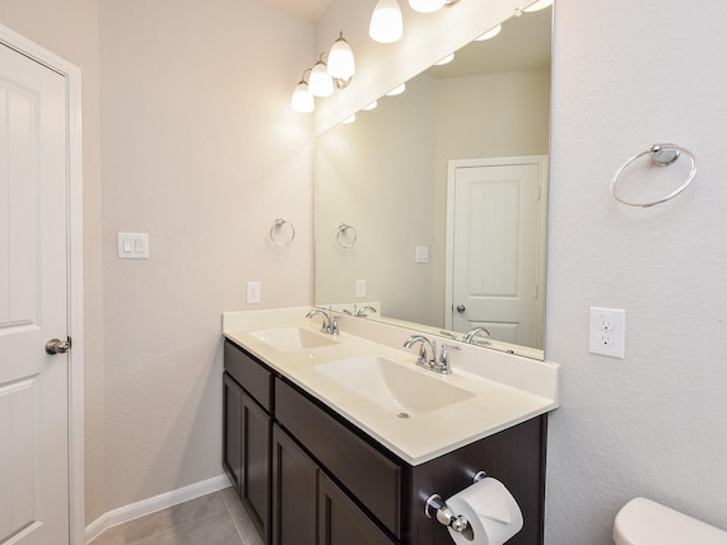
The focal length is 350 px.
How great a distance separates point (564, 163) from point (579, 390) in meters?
0.62

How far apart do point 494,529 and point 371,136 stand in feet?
5.40

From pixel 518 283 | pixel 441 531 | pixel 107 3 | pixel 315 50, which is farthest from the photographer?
pixel 315 50

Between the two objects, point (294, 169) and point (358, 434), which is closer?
point (358, 434)

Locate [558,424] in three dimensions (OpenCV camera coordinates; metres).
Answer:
(0.55, 0.43, 1.01)

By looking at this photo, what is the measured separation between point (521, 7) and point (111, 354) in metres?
2.12

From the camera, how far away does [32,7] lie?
1.27 meters

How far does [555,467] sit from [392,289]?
36.2 inches

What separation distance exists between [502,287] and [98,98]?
1886mm

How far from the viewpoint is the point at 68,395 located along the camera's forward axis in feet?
4.75

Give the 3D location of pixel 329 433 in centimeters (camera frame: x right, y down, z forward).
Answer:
(-10, 45, 100)

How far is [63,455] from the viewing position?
4.67 feet

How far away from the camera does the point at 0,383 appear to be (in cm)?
122

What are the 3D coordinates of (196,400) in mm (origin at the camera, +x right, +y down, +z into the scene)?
(-896, 686, 1893)

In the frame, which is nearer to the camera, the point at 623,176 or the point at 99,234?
the point at 623,176

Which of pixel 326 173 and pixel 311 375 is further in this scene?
pixel 326 173

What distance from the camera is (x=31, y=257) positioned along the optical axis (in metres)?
1.30

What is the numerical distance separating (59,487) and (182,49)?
6.72ft

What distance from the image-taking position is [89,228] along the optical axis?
155cm

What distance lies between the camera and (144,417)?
1.75m

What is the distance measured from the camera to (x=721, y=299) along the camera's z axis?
2.41 ft

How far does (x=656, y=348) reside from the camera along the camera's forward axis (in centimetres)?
82

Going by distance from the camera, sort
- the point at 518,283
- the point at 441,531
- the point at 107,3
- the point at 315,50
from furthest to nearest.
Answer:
the point at 315,50, the point at 107,3, the point at 518,283, the point at 441,531
